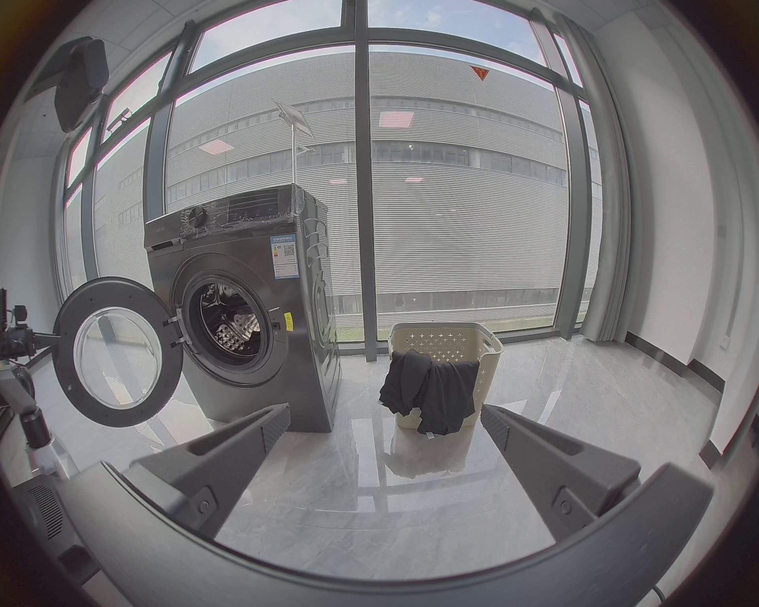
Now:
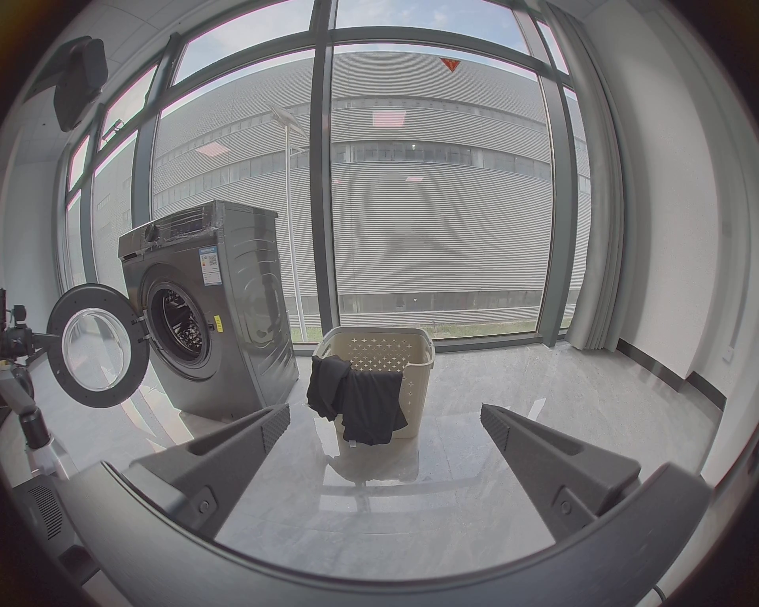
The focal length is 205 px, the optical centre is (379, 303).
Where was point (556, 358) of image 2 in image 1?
[574, 349]
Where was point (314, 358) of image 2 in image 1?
[394, 353]
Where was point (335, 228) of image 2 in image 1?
[376, 226]
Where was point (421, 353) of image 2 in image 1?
[477, 346]
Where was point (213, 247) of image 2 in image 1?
[291, 235]
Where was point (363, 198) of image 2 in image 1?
[405, 197]
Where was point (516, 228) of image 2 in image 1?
[538, 230]
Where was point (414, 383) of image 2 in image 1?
[485, 372]
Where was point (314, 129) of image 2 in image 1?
[360, 125]
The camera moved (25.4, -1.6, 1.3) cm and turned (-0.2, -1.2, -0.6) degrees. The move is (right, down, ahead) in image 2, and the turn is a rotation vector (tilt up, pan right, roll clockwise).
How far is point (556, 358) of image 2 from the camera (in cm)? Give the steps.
In image 1: (574, 349)
Lens distortion: too large to triangulate
Depth: about 105.9 cm
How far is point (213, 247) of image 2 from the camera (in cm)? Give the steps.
In image 1: (291, 235)
Lens distortion: too large to triangulate
Depth: about 46.5 cm
